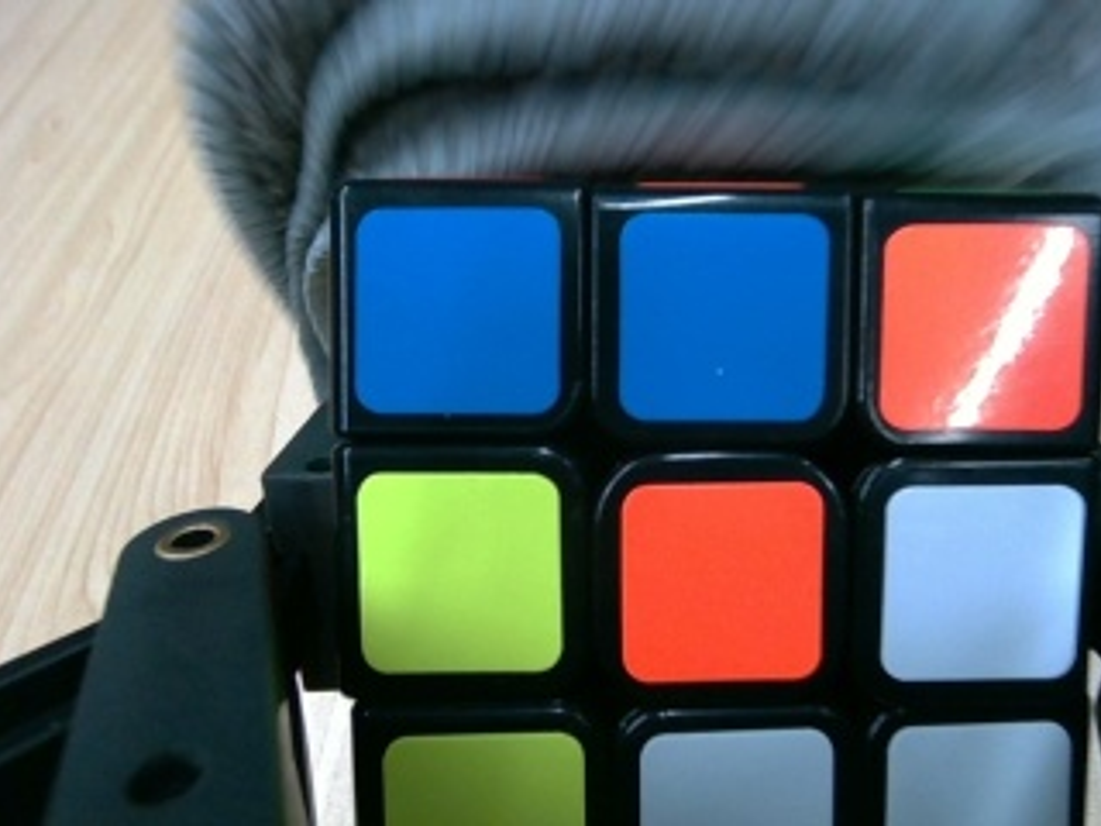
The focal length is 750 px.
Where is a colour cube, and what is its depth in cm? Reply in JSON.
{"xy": [720, 517], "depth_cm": 7.1}
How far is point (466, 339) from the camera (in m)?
0.071
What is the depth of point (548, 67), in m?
0.093
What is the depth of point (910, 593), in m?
0.070
